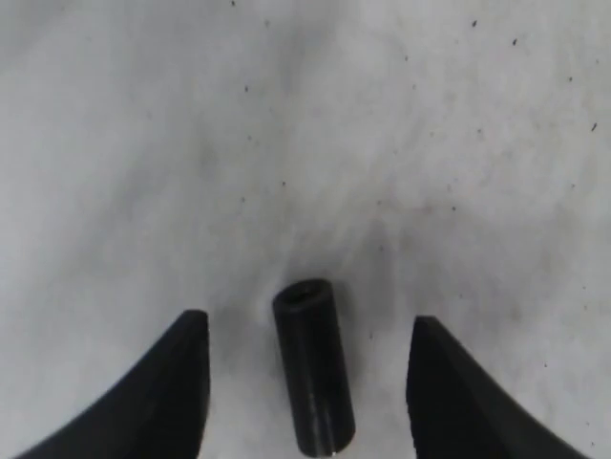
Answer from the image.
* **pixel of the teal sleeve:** No teal sleeve in view.
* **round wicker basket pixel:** Not in frame.
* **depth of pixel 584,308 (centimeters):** 17.1
